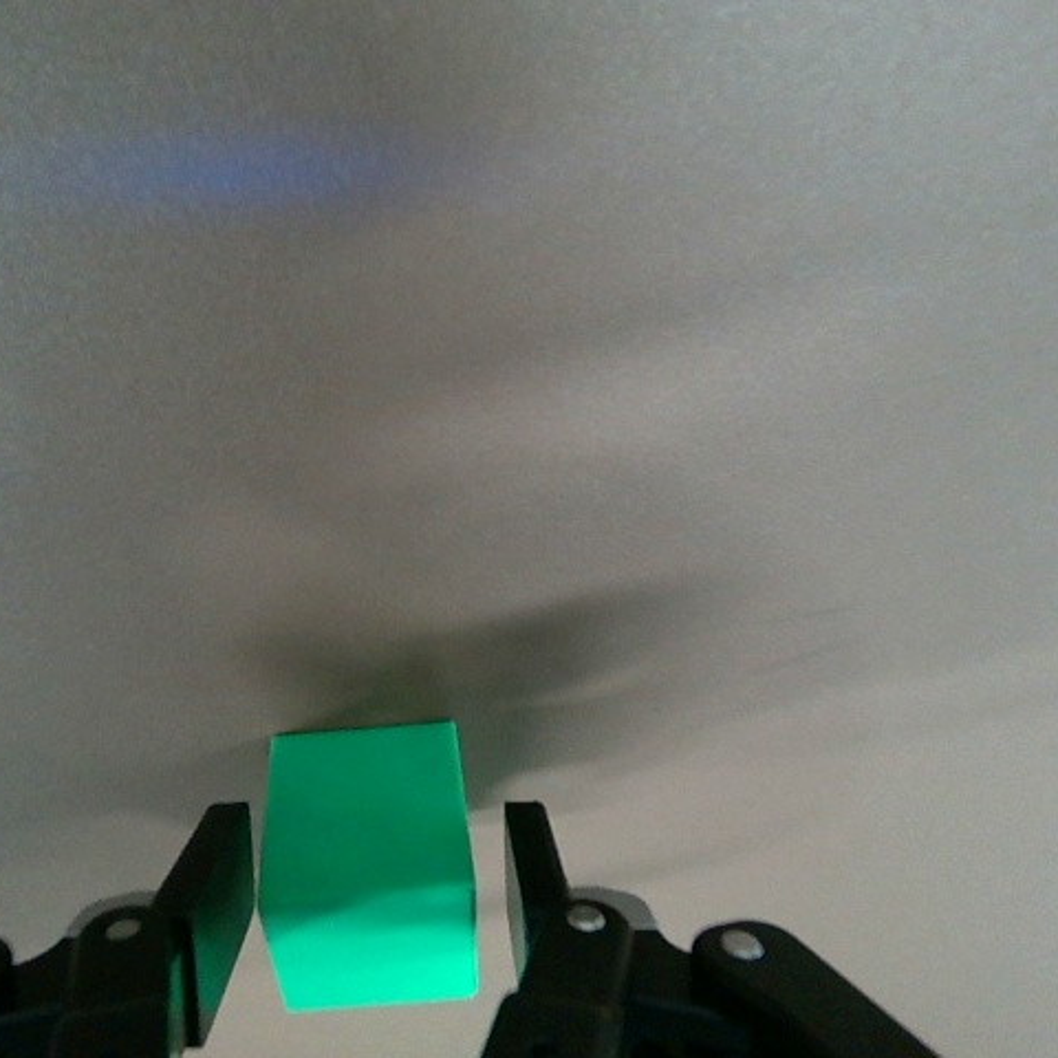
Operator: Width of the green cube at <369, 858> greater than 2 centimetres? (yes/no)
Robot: Yes.
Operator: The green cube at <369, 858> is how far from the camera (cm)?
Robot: 14.1 centimetres.
